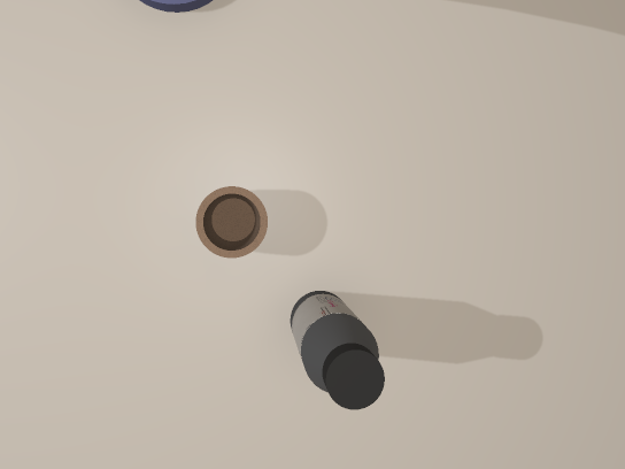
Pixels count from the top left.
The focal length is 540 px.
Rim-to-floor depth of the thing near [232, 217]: 1.5 in
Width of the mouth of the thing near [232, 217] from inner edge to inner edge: 1.5 in
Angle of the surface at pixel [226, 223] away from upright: 90°
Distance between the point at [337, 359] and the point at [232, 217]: 6.1 in
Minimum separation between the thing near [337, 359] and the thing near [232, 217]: 2.1 in
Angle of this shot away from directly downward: 8°
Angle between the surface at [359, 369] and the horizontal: 0°
